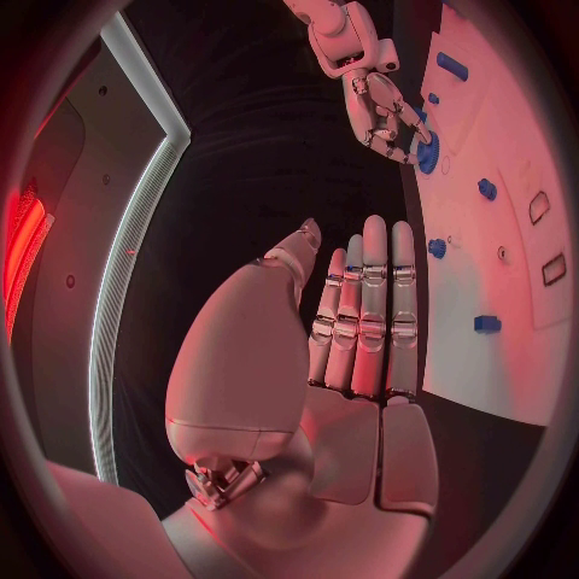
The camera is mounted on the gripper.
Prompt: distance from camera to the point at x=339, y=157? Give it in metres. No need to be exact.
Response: It's 0.79 metres away.

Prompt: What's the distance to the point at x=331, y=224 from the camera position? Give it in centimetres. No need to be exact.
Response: 72 centimetres or so.

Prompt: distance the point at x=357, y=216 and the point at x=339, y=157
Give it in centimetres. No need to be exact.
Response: I'd say 33 centimetres.

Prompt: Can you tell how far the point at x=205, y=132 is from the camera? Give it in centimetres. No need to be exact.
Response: Estimated at 112 centimetres.

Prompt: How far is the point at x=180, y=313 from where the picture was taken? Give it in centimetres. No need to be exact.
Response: The point at x=180, y=313 sits about 80 centimetres away.

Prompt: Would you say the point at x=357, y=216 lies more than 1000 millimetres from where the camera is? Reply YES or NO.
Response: NO.

